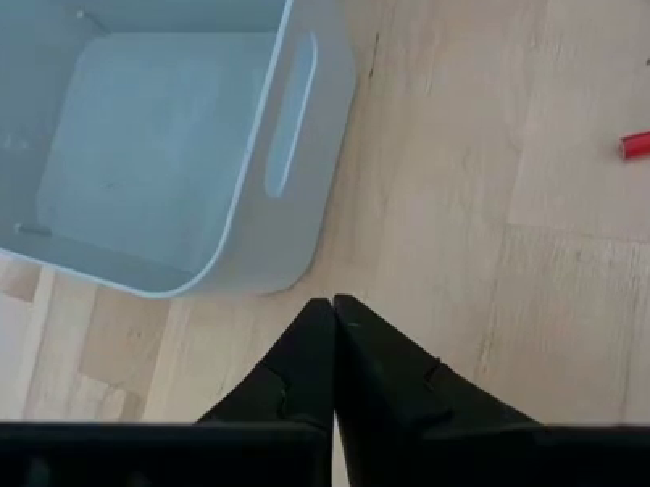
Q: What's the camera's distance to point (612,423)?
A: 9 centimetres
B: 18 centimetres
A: B
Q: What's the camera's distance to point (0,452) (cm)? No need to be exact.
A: 3 centimetres.
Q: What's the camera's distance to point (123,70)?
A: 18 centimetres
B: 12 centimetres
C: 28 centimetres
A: C
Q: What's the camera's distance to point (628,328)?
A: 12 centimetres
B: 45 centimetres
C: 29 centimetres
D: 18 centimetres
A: D
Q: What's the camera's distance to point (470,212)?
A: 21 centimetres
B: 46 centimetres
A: A
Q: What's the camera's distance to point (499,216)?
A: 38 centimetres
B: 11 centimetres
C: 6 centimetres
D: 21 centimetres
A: D
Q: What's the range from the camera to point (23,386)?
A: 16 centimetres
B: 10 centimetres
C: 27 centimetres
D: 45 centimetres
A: C
